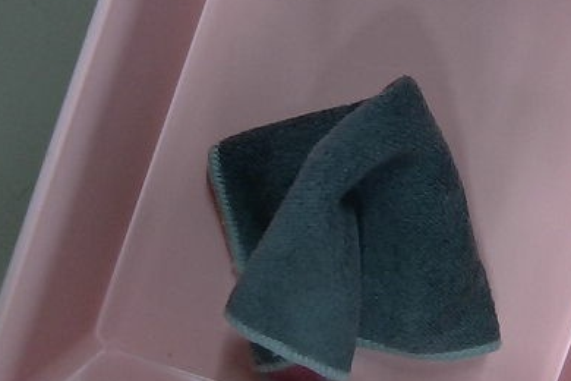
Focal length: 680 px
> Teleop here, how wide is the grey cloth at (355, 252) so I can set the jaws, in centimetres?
10.1 centimetres
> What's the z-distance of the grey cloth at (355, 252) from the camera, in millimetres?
283 millimetres
